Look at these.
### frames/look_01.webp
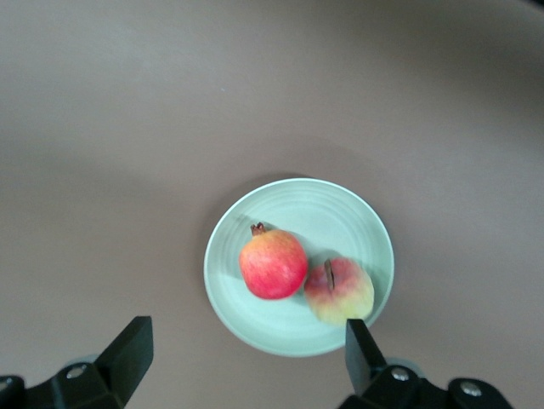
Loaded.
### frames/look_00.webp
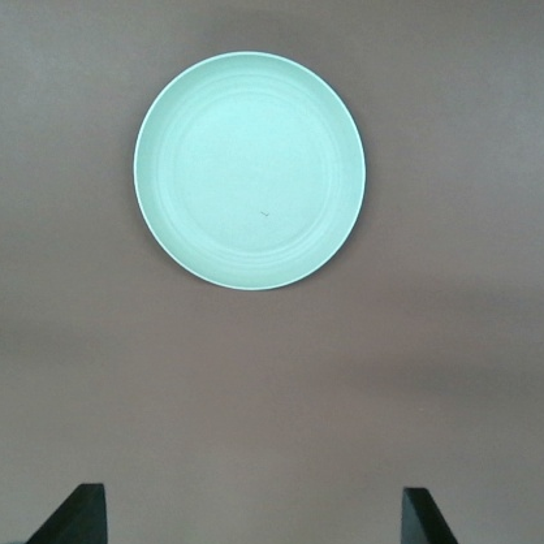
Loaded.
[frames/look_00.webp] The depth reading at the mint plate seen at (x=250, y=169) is 51.0 cm.
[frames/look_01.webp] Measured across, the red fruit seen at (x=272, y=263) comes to 7.6 cm.
